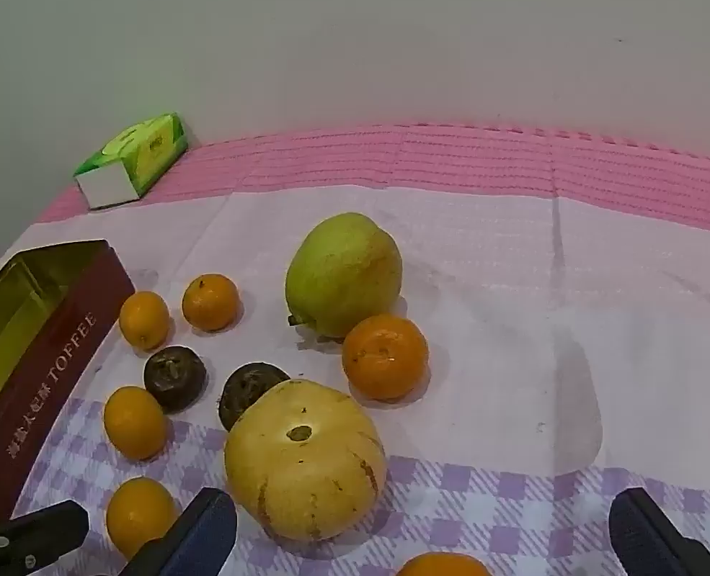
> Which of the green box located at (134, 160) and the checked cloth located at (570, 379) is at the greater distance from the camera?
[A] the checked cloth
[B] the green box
B
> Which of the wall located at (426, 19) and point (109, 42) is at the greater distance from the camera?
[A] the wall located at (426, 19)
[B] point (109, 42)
B
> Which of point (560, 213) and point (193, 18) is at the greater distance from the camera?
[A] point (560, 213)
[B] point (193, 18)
B
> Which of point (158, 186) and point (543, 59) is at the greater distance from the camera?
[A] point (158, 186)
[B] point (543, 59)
A
